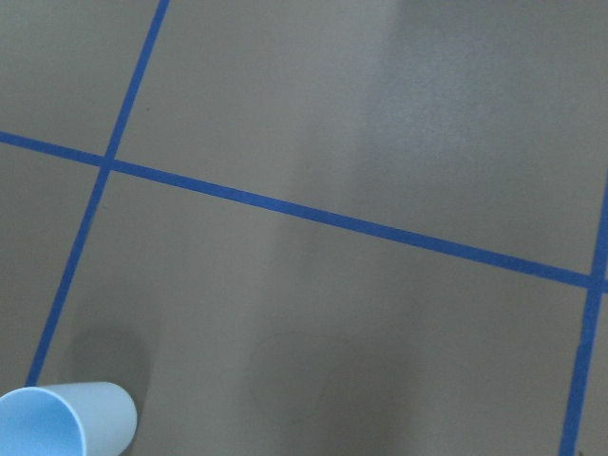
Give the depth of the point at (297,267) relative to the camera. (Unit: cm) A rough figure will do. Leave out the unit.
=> 35
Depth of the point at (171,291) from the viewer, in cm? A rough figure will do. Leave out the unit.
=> 36
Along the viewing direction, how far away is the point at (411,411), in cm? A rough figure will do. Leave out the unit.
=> 32
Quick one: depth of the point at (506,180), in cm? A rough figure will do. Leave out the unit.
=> 34
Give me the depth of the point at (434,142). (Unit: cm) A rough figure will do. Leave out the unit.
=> 35
